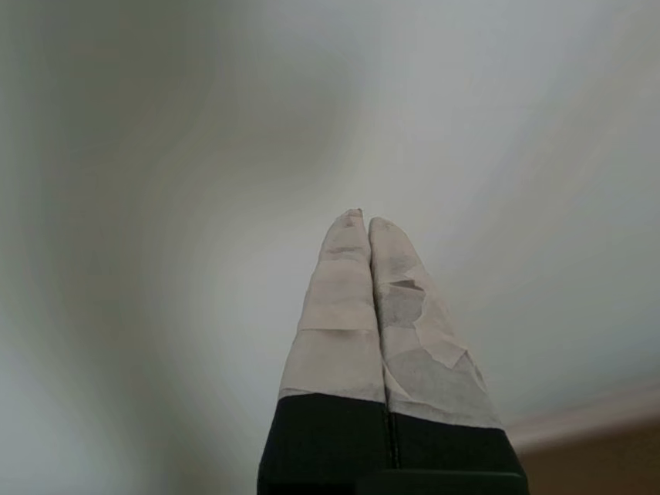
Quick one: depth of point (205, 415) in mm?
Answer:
447 millimetres
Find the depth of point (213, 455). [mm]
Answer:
514 millimetres
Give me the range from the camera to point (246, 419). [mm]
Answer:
471 millimetres
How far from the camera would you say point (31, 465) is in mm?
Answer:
458 millimetres
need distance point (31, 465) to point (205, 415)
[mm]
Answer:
179 millimetres
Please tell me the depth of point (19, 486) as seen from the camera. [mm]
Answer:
486 millimetres
